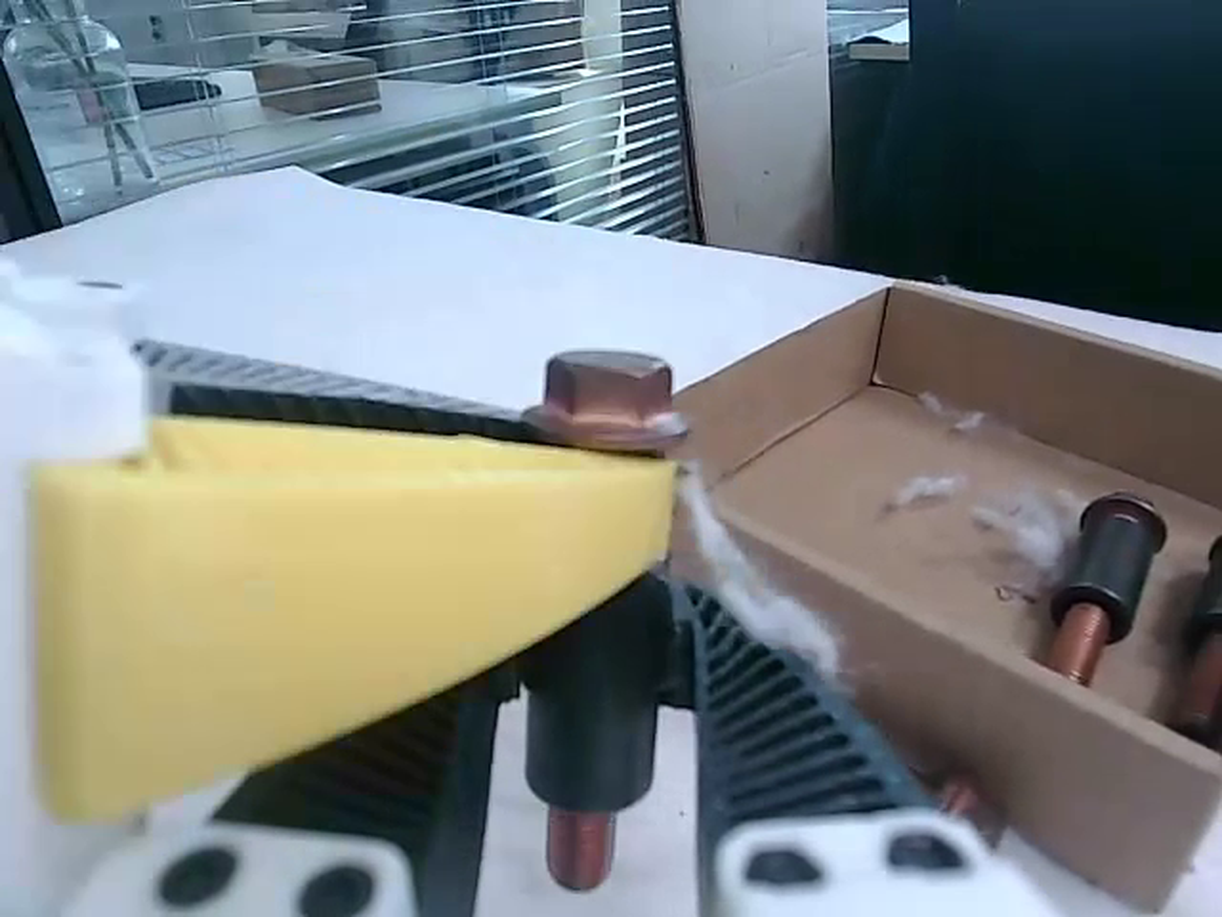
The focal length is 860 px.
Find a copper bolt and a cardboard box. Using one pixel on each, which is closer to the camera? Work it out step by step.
Copper bolt: pixel (608, 400), depth ≈ 11.5 cm
Cardboard box: pixel (802, 383), depth ≈ 31.9 cm
Compare the depths: 11.5 < 31.9
Closer to the camera: copper bolt
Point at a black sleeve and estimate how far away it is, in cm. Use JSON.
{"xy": [594, 717], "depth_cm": 11.9}
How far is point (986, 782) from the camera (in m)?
0.185
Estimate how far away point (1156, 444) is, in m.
0.283
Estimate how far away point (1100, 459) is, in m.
0.297
